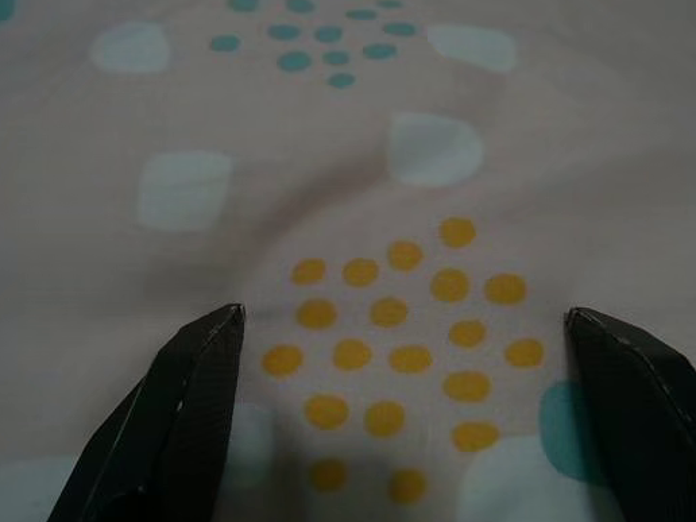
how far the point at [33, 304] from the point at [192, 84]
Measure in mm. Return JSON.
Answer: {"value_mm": 59}
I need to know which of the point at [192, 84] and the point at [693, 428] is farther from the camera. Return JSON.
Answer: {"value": "point at [192, 84]"}
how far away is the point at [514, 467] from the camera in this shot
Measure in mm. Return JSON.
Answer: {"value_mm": 95}
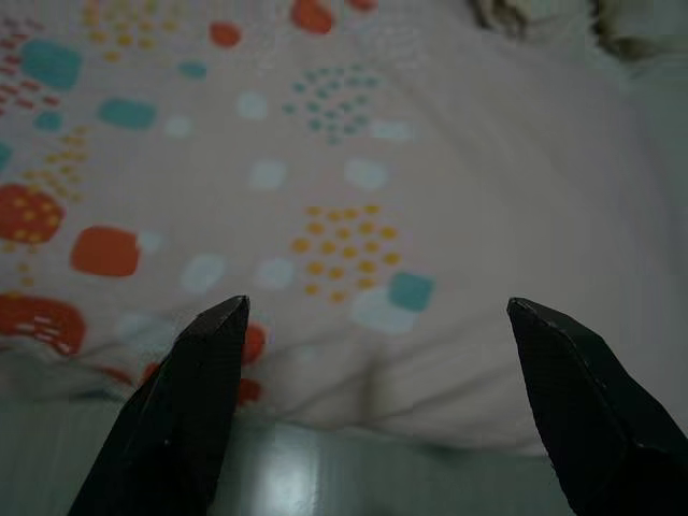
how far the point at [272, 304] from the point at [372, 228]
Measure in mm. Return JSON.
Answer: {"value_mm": 75}
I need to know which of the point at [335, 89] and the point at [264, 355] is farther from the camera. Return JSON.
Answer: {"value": "point at [335, 89]"}
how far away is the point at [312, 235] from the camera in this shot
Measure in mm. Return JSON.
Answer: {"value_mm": 253}
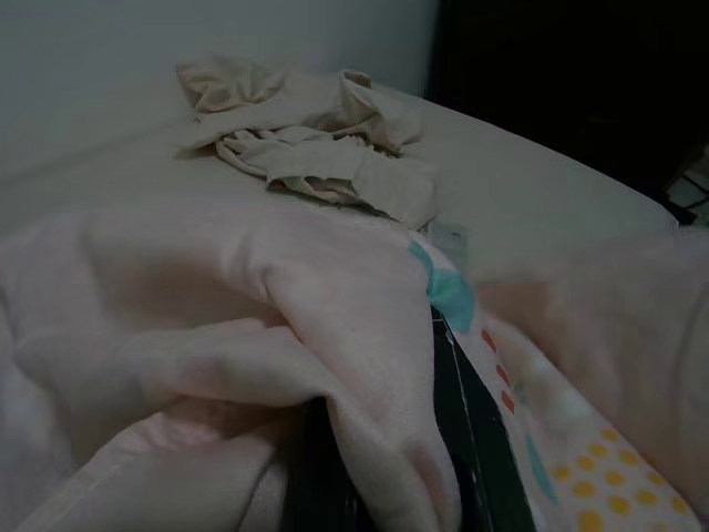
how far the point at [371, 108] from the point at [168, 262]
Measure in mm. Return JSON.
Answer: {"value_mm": 720}
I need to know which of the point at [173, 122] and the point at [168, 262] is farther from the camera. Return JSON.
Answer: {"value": "point at [173, 122]"}
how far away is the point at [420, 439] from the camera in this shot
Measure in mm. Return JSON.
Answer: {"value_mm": 61}
